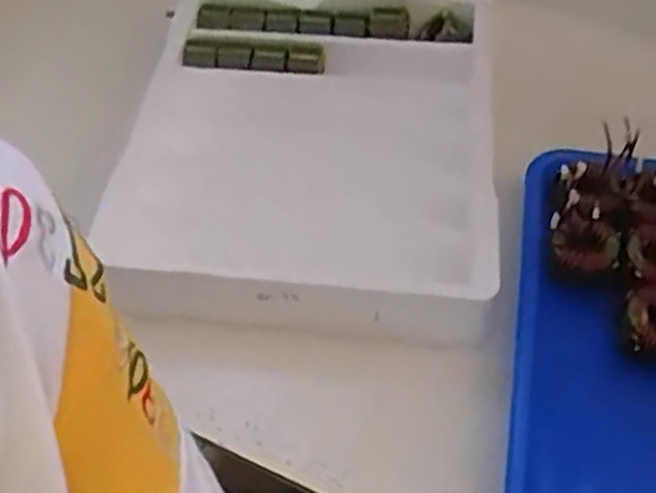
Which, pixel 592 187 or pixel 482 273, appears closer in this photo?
pixel 482 273

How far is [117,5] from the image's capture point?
0.774m

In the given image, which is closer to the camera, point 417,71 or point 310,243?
point 310,243

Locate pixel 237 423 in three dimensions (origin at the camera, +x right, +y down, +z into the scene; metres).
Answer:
(-0.054, 0.105, 0.495)

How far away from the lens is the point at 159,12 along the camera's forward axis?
764 millimetres

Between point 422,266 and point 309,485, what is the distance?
145mm

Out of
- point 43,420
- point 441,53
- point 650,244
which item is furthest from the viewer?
point 441,53

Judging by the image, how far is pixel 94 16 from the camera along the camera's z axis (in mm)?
772

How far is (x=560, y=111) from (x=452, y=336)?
0.431 metres

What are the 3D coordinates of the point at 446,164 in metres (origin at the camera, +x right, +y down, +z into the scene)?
(0.083, -0.058, 0.596)

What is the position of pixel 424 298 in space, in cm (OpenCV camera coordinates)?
(5.6, 3.0, 49.4)

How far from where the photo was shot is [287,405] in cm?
50.3

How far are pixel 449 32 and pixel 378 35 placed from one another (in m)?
0.057

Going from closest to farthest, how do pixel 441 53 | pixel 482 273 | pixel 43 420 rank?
1. pixel 43 420
2. pixel 482 273
3. pixel 441 53

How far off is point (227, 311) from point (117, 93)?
0.316 m

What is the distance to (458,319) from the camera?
1.627 ft

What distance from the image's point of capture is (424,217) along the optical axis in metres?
0.545

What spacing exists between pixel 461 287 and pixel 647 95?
1.478 feet

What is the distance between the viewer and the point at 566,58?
2.538ft

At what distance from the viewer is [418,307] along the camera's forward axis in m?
0.497

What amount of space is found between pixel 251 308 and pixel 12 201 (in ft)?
0.928

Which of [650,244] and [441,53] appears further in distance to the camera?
[441,53]

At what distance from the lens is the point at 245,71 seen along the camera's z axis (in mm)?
655
